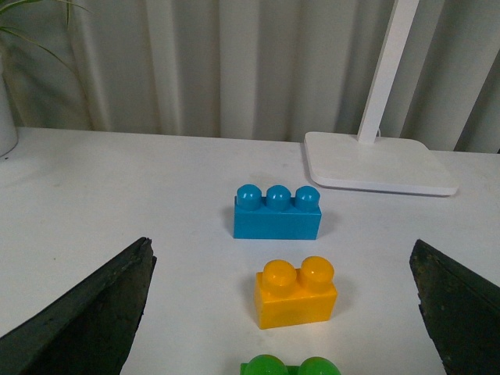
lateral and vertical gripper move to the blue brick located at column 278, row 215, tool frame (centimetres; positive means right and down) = [+2.1, +12.4]
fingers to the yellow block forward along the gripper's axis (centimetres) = 9.3
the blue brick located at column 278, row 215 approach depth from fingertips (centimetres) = 20.1
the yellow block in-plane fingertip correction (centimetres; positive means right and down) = [+2.3, +12.8]
